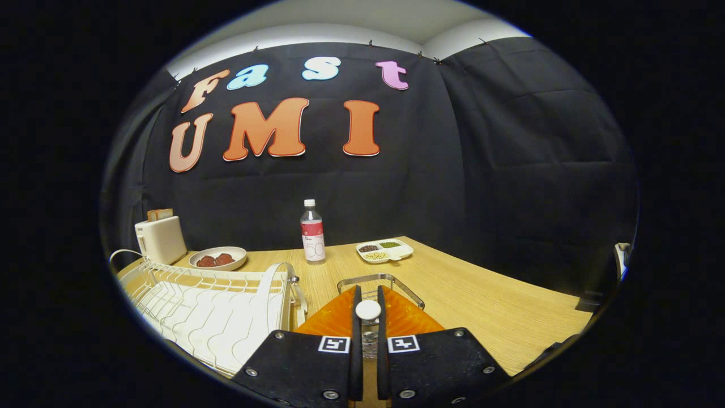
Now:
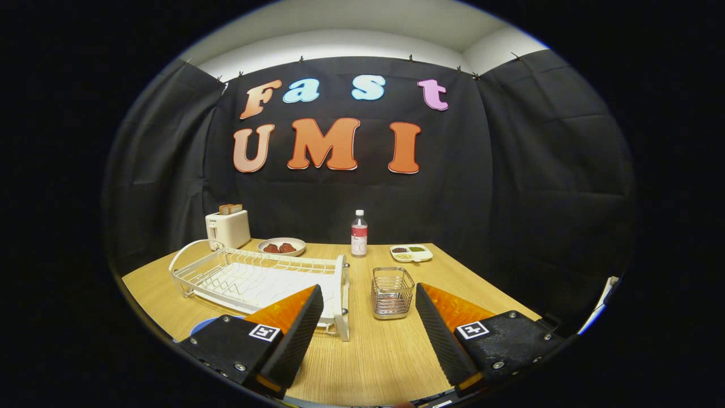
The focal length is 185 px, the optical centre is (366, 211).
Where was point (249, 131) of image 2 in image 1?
[187, 125]
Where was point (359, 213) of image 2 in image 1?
[308, 203]
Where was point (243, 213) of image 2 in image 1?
[174, 219]
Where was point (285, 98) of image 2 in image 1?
[230, 86]
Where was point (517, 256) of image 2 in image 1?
[504, 240]
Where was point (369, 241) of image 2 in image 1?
[327, 241]
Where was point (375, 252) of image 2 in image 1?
[337, 255]
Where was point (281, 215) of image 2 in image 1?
[220, 218]
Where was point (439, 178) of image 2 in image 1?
[402, 161]
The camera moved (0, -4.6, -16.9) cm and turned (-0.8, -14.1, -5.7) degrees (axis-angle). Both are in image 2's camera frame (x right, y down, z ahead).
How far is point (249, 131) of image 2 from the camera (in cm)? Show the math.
In image 1: (187, 125)
Lens distortion: too large to triangulate
Estimated depth ~ 80.5 cm
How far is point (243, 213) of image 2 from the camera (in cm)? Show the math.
In image 1: (174, 219)
Lens distortion: too large to triangulate
Estimated depth ~ 66.9 cm
